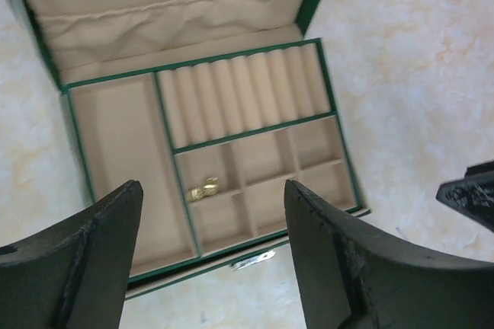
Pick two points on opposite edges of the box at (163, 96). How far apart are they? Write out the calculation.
Real size ≈ 22.0 cm
Endpoints: (73, 127), (321, 43)
Size in the image = √((321 − 73)² + (127 − 43)²) = 262 px
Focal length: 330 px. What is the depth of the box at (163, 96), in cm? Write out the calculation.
Distance = focal length × real size ÷ size in the image = 330 × 22.0 ÷ 262 = 27.7 cm
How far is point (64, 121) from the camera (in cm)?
32.1
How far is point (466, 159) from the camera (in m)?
0.383
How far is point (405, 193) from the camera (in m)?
0.361
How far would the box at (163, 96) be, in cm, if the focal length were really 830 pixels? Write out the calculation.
Distance = focal length × real size ÷ size in the image = 830 × 22.0 ÷ 262 = 69.7 cm
